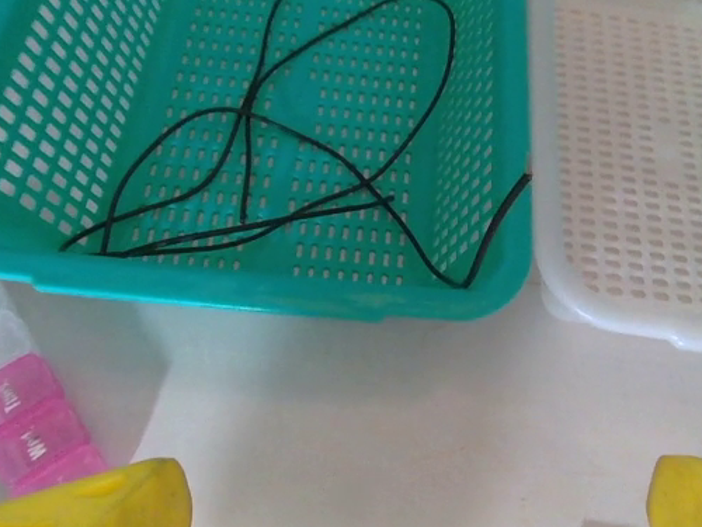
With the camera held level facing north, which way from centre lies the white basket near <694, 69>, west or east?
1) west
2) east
2
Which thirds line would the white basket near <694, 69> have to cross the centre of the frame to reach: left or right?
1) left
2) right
1
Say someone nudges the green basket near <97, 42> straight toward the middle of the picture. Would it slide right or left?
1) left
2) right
2
